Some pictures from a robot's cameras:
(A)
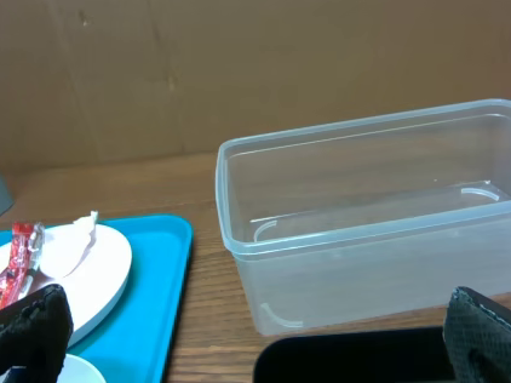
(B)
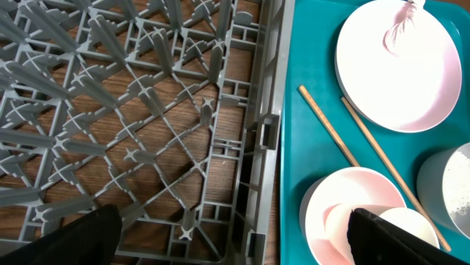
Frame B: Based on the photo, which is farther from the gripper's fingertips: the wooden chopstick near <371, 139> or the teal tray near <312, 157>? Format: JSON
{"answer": "wooden chopstick"}
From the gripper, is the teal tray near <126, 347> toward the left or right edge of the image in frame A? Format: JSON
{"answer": "left"}
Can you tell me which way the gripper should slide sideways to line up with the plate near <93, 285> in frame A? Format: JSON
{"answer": "left"}
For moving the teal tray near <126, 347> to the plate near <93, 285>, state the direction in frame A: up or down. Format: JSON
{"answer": "up"}
